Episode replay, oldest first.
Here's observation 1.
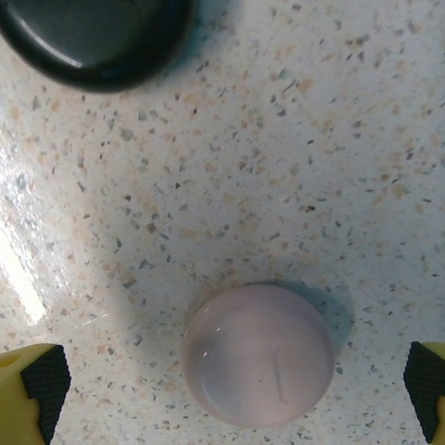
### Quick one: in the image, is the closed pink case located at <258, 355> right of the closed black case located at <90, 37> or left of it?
Right.

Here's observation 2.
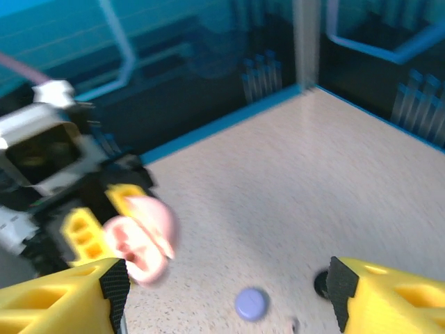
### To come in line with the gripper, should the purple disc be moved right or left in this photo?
Left.

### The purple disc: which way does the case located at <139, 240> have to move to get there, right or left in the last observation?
Right.

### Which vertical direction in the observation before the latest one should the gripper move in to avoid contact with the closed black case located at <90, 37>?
Down.

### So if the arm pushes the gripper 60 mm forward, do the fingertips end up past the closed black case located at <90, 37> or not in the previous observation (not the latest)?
Yep.

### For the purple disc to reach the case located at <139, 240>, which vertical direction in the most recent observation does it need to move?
Up.

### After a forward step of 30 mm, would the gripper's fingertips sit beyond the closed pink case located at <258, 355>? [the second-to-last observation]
Yep.

